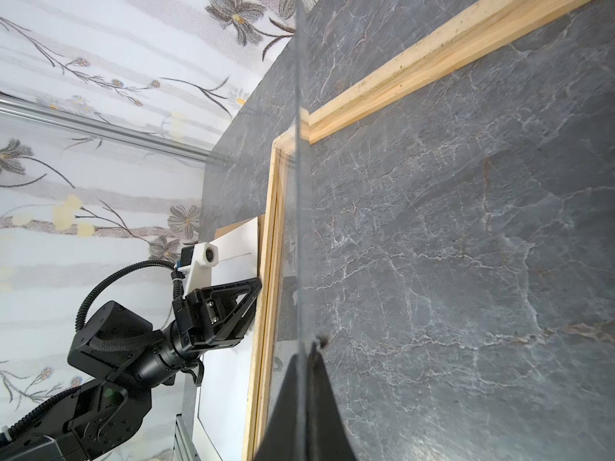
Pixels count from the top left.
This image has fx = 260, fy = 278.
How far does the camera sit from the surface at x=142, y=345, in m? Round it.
0.33 m
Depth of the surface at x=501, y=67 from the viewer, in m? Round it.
0.15 m
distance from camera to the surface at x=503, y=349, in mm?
140 mm
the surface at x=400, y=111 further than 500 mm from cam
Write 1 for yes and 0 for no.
0
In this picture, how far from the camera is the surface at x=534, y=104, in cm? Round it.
14 cm
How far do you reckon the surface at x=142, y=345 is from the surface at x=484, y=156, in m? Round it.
0.40 m
